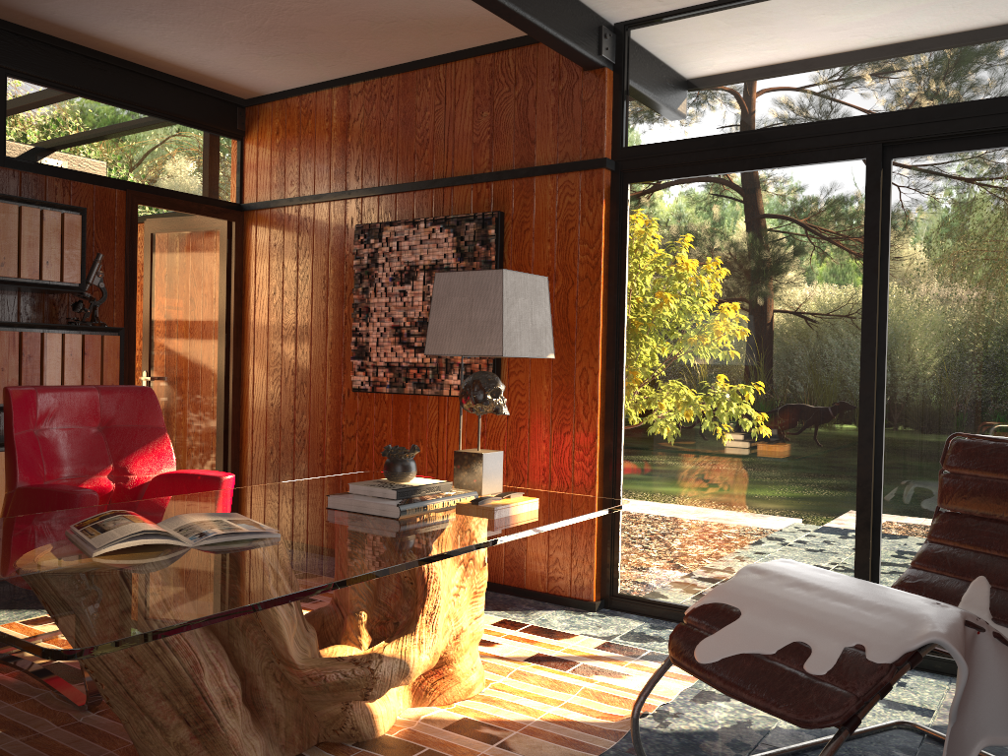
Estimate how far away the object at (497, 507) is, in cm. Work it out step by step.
Edges: (457, 513), (537, 497)
Real size ≈ 24.0 cm
Size in pixels = sqrt((537 - 457)^2 + (513 - 497)^2) = 82 px
Focal length ≈ 870 px
Depth = focal length * real size / size in pixels = 870 * 24.0 / 82 = 254.6 cm
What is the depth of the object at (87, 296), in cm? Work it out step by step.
Edges: (100, 252), (96, 326)
Real size ≈ 35.0 cm
Size in pixels = sqrt((100 - 96)^2 + (326 - 252)^2) = 74 px
Depth = focal length * real size / size in pixels = 870 * 35.0 / 74 = 411.5 cm
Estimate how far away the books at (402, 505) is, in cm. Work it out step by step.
Edges: (327, 502), (476, 498)
Real size ≈ 44.7 cm
Size in pixels = sqrt((476 - 327)^2 + (502 - 498)^2) = 149 px
Depth = focal length * real size / size in pixels = 870 * 44.7 / 149 = 261.0 cm
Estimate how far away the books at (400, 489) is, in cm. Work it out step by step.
Edges: (348, 490), (452, 486)
Real size ≈ 31.4 cm
Size in pixels = sqrt((452 - 348)^2 + (490 - 486)^2) = 104 px
Depth = focal length * real size / size in pixels = 870 * 31.4 / 104 = 262.7 cm
